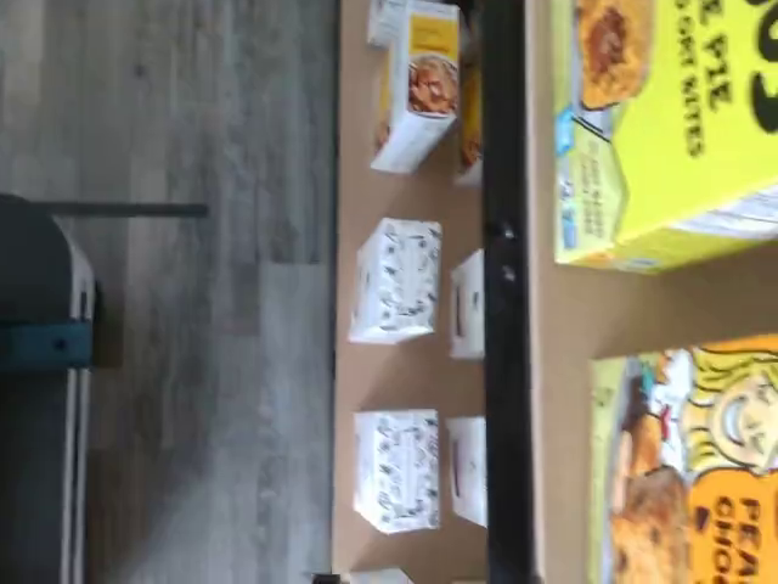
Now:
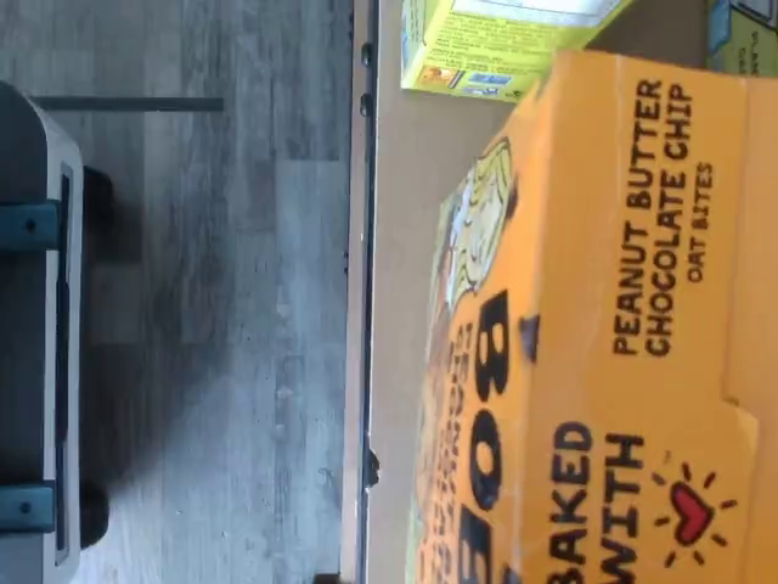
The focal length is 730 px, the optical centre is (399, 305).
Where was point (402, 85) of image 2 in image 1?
[558, 260]
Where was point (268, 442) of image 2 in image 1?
[250, 547]
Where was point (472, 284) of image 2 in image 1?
[742, 465]
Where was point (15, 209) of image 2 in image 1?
[45, 327]
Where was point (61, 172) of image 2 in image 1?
[81, 289]
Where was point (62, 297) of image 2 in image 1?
[78, 412]
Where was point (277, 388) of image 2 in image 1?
[260, 490]
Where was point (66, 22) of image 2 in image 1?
[49, 127]
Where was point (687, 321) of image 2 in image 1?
out of view
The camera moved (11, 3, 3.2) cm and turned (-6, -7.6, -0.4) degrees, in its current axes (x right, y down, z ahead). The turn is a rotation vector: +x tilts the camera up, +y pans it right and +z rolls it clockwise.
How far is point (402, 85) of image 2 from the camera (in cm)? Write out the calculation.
In image 1: (558, 260)
Lens distortion: small
Corrected for the turn = (558, 260) rotated by (6, 7.6, 0.4) degrees = (666, 181)
Shift in x = 666 − 402 = 264 px
Pixels from centre = 666 − 399 = 267 px
Depth = (focal length × move right − pixels from centre × move ahead) ÷ shift = (730 × 11 − 267 × 3.2) ÷ 264 = (8030 − 854.4) ÷ 264 = 7175.6 ÷ 264 = 27.2 cm
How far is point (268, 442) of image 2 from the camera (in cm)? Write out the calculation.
In image 1: (250, 547)
Lens distortion: small
Corrected for the turn = (250, 547) rotated by (6, 7.6, 0.4) degrees = (350, 460)
Shift in x = 350 − 268 = 82 px
Pixels from centre = 350 − 399 = -49 px
Depth = (focal length × move right − pixels from centre × move ahead) ÷ shift = (730 × 11 − (-49) × 3.2) ÷ 82 = (8030 − (-156.8)) ÷ 82 = 8186.8 ÷ 82 = 99.8 cm
